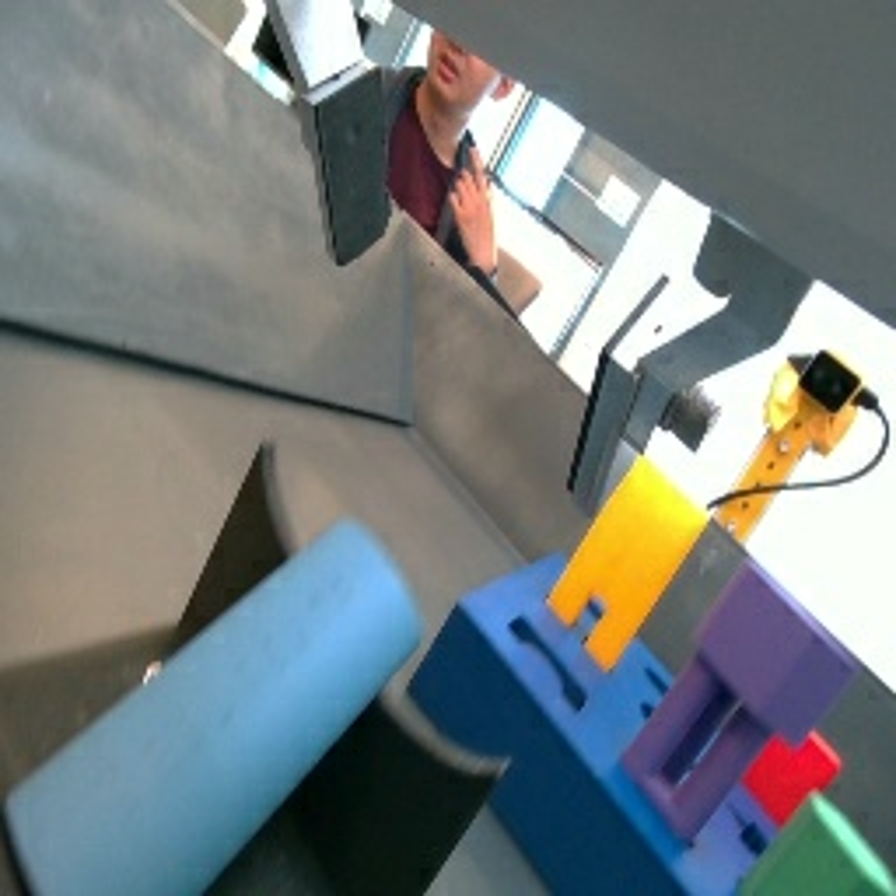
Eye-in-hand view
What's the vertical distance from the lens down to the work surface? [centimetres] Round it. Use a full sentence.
The lens's height over the work surface is 16 centimeters.
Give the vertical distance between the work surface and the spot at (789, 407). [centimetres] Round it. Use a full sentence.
Relative to the work surface, the height of the spot at (789, 407) is 26 centimeters.
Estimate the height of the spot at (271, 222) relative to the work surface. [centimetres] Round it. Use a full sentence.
The spot at (271, 222) is 8 centimeters above the work surface.
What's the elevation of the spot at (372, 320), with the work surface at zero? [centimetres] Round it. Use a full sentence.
The spot at (372, 320) is 6 centimeters above the work surface.
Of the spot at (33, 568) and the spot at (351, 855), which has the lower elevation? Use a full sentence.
The one that's lower is the spot at (33, 568).
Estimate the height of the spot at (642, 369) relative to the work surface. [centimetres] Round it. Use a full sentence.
Relative to the work surface, the height of the spot at (642, 369) is 16 centimeters.
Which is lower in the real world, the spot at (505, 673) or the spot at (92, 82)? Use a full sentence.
The one that's lower is the spot at (505, 673).
